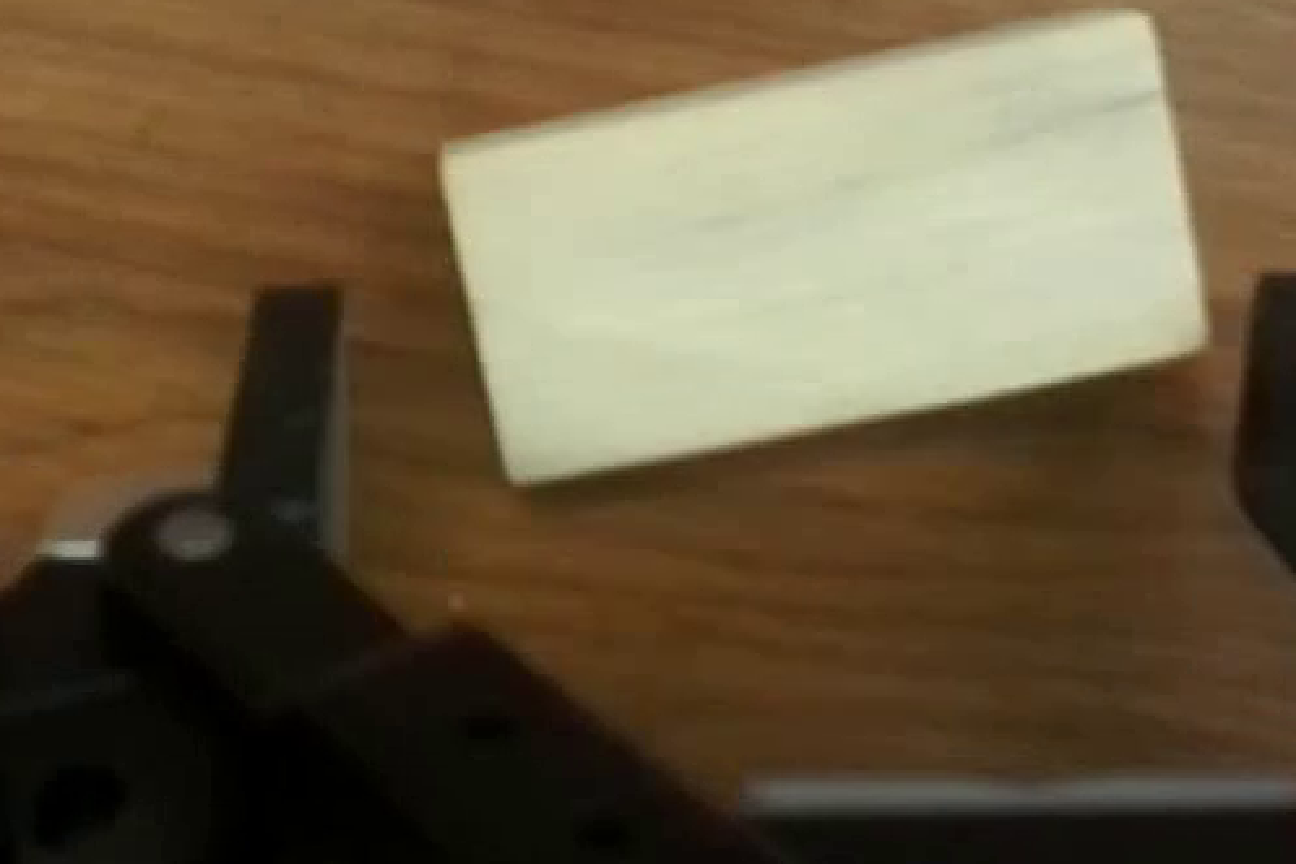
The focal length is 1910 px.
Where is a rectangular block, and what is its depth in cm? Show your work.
Pixel: (828, 248)
Edge pixels: (472, 324), (1185, 173)
Apparent size = √((1185 - 472)² + (324 - 173)²) = 729 px
True size ≈ 6.3 cm
Distance from the camera = focal length × true size / apparent size = 1910 × 6.3 / 729 = 16.5 cm
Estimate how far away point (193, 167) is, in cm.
18.4
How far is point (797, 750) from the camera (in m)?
0.187
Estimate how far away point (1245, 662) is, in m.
0.185
